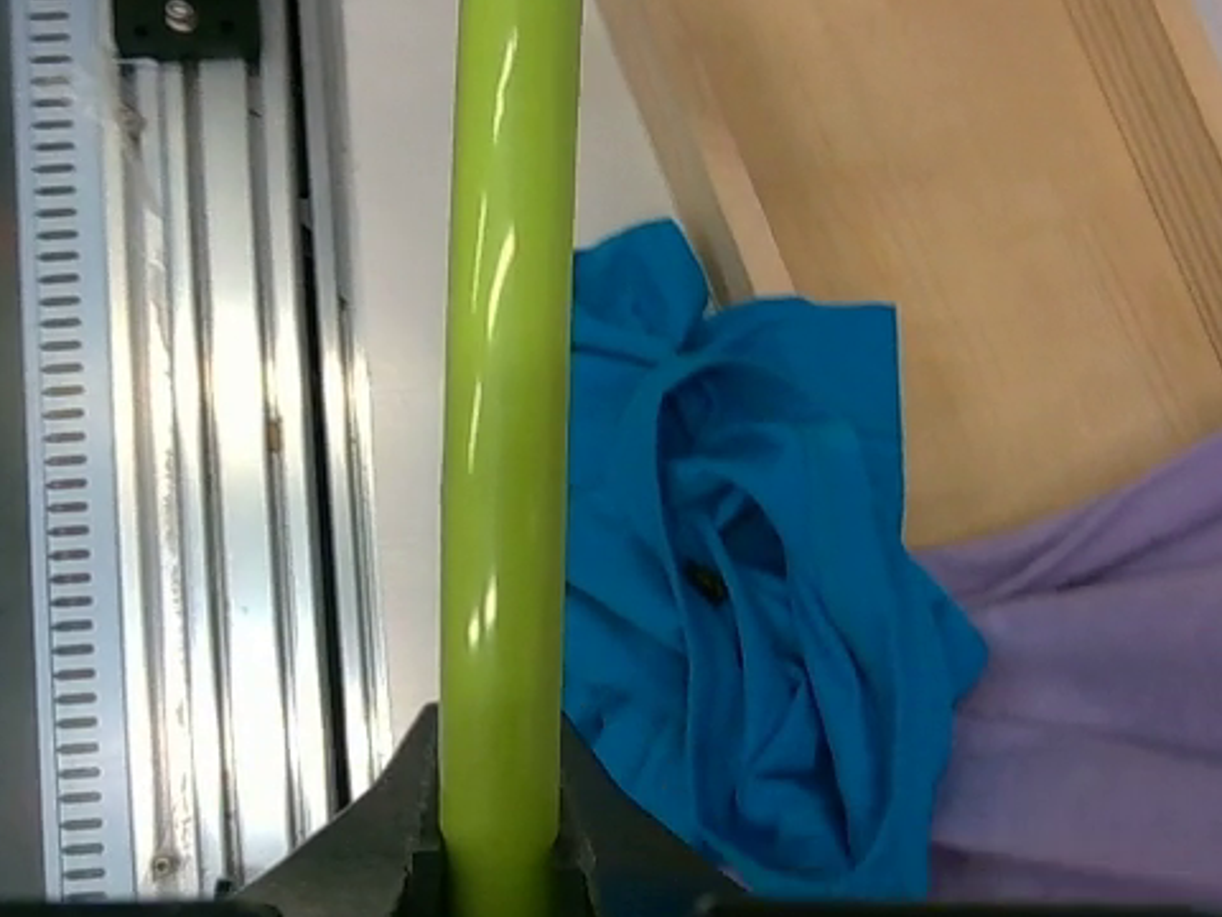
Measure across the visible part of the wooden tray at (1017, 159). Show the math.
Actual size ≈ 24.5 cm
Edge pixels: (715, 289), (1221, 73)
Size in pixels = √((1221 − 715)² + (289 − 73)²) = 550 px
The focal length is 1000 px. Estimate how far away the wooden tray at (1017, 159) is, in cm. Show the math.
Distance = focal length × actual size / size in pixels = 1000 × 24.5 / 550 = 44.5 cm
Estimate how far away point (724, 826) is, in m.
0.35
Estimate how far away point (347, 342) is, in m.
0.47
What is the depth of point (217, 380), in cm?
46.7
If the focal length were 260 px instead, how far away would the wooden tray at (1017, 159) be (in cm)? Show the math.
Distance = focal length × actual size / size in pixels = 260 × 24.5 / 550 = 11.6 cm
